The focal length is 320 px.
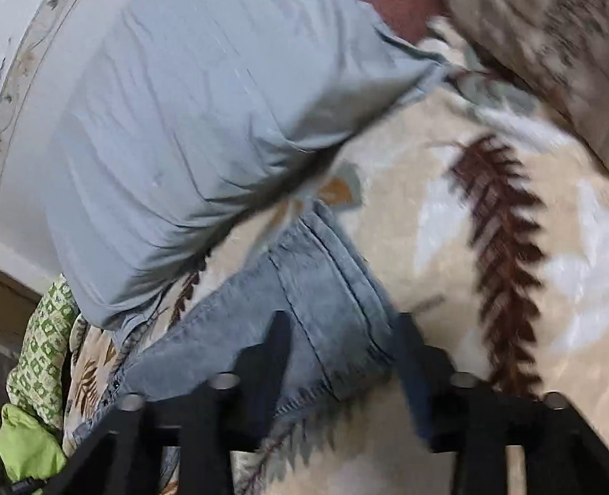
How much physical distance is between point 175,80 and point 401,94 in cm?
23.3

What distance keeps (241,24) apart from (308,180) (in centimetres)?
17.7

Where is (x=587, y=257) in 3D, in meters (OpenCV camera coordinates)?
(0.152, 0.007, 0.125)

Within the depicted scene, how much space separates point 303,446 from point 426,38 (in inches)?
15.13

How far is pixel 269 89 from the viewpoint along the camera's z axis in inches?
10.03

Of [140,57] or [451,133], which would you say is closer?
[451,133]

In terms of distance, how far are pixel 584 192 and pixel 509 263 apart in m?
0.067

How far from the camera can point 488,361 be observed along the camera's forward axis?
0.144 metres

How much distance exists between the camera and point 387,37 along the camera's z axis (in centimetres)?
24.6

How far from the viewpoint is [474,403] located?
64 millimetres

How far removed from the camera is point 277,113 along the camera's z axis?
0.257 meters

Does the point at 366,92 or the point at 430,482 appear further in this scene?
the point at 366,92

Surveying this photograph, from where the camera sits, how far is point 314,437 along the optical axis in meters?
0.194

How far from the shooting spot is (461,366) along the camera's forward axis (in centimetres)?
15.4

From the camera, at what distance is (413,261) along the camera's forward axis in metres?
0.204

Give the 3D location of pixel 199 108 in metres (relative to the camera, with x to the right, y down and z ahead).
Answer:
(-0.104, -0.133, 0.282)

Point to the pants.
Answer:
[327,322]

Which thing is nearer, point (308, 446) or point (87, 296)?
point (308, 446)
